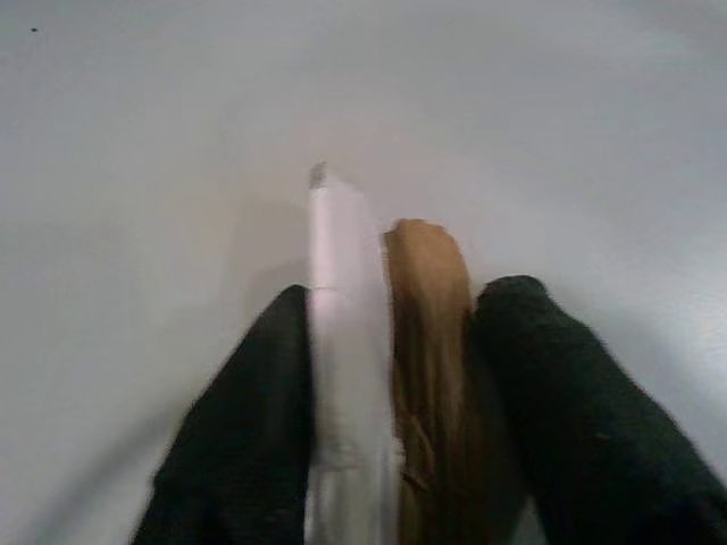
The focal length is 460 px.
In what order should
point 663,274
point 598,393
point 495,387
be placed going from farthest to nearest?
point 663,274 → point 495,387 → point 598,393

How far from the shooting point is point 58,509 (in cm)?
9.9

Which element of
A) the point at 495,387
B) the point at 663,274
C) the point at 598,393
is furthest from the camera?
the point at 663,274

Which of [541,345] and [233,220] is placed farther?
[233,220]

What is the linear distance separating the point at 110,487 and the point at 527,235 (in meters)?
0.12

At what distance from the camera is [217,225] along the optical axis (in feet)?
0.43

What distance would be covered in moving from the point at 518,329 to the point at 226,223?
0.09m

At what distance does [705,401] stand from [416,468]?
0.07 metres

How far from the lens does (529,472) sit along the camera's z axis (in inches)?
2.52

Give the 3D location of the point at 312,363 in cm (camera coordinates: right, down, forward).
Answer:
(-0.9, 1.4, 7.3)

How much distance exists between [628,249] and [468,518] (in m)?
0.08

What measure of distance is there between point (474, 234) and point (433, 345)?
4.5 cm

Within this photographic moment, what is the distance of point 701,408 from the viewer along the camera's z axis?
99 millimetres

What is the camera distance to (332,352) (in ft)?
0.25

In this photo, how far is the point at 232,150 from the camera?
149 mm

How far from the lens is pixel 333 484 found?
0.07 meters

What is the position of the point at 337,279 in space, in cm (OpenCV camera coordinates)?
(-0.5, 0.1, 8.2)

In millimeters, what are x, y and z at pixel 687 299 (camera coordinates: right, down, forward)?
(78, 6, 111)

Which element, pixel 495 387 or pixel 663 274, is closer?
pixel 495 387

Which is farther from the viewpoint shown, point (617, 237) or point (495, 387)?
point (617, 237)

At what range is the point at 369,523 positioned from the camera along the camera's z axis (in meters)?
0.07

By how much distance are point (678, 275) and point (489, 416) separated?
69 mm

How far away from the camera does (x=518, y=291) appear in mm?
84
